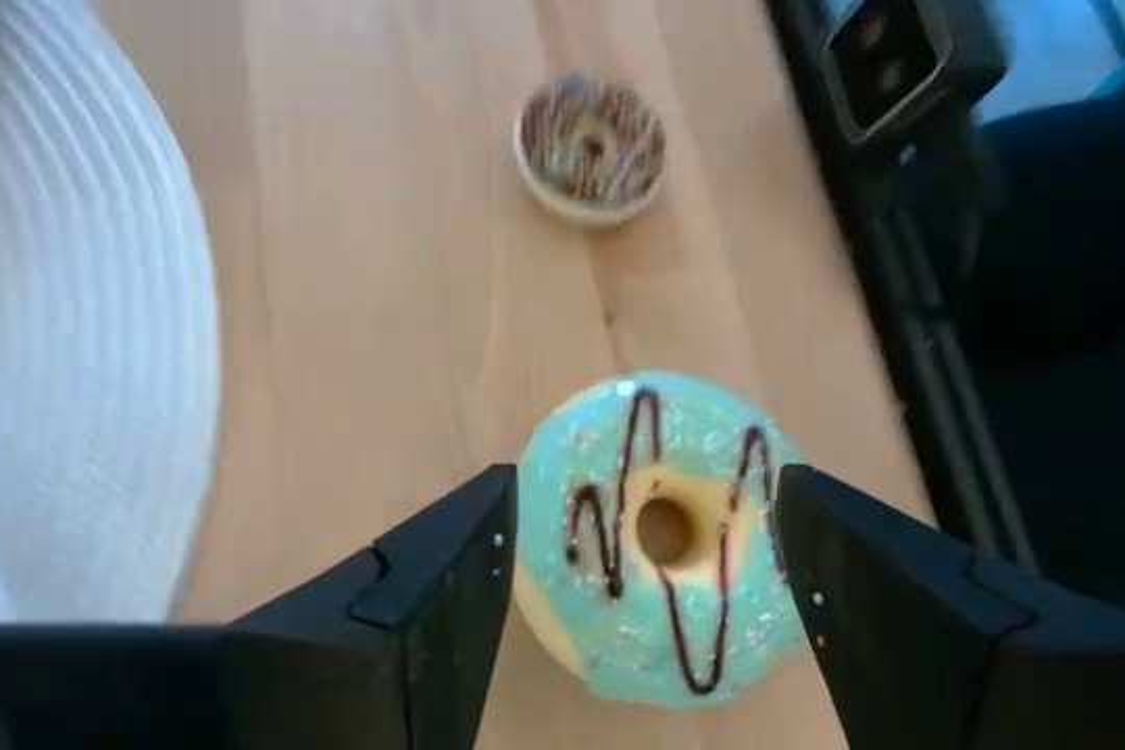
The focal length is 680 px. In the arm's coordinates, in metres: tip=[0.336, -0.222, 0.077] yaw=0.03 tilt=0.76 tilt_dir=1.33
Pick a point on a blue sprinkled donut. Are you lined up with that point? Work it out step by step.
Blue sprinkled donut: pixel (659, 611)
Where the gripper would land if lowered vertically: (585, 541)
Gap right in the picture ≈ 0.017 m
Gap up in the picture ≈ -0.015 m
Picture right, in the arm's axes = (cos(yaw), sin(yaw)) = (cos(0.03), sin(0.03)) = (1.000, 0.030)
Picture up, in the arm's axes = (-sin(yaw), cos(yaw)) = (-0.030, 1.000)
Move = gap right * picture right + gap up * picture up = 0.017 * (1.000, 0.030) + (-0.015) * (-0.030, 1.000) = (0.017, -0.014) m
Goal = tip + move = (0.336, -0.222) + (0.017, -0.014) = (0.353, -0.236) m
Distance to move = sqrt(0.017^2 + (-0.014)^2) = 0.022 m
Lined up (within 0.02 m)? 0.022 >= 0.02, so no
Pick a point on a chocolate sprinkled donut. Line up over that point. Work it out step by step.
Chocolate sprinkled donut: pixel (594, 138)
Where the gripper would land if lowered vertically: (585, 541)
Gap right in the picture ≈ 0.005 m
Gap up in the picture ≈ 0.122 m
Picture right, in the arm's axes = (cos(yaw), sin(yaw)) = (cos(0.03), sin(0.03)) = (1.000, 0.030)
Picture up, in the arm's axes = (-sin(yaw), cos(yaw)) = (-0.030, 1.000)
Move = gap right * picture right + gap up * picture up = 0.005 * (1.000, 0.030) + 0.122 * (-0.030, 1.000) = (0.001, 0.122) m
Goal = tip + move = (0.336, -0.222) + (0.001, 0.122) = (0.337, -0.100) m
Distance to move = sqrt(0.001^2 + 0.122^2) = 0.122 m
Lined up before moving (within 0.02 m)? 0.122 >= 0.02, so no
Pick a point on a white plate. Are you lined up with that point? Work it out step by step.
White plate: pixel (67, 303)
Where the gripper would land if lowered vertically: (585, 541)
Gap right in the picture ≈ -0.127 m
Gap up in the picture ≈ 0.057 m
Picture right, in the arm's axes = (cos(yaw), sin(yaw)) = (cos(0.03), sin(0.03)) = (1.000, 0.030)
Picture up, in the arm's axes = (-sin(yaw), cos(yaw)) = (-0.030, 1.000)
Move = gap right * picture right + gap up * picture up = -0.127 * (1.000, 0.030) + 0.057 * (-0.030, 1.000) = (-0.129, 0.053) m
Goal = tip + move = (0.336, -0.222) + (-0.129, 0.053) = (0.207, -0.169) m
Distance to move = sqrt((-0.129)^2 + 0.053^2) = 0.139 m
Lined up (within 0.02 m)? 0.139 >= 0.02, so no
